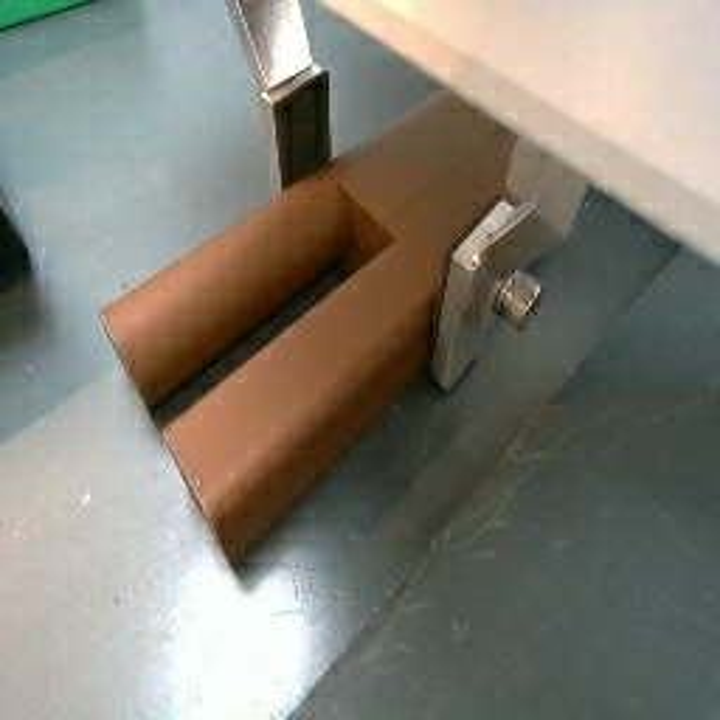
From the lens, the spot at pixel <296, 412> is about 10.4 centimeters away.
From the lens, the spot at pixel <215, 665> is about 9.9 centimeters away.
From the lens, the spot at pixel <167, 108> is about 19.7 centimeters away.
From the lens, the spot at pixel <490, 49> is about 7.2 centimeters away.
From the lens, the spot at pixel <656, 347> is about 11.8 centimeters away.
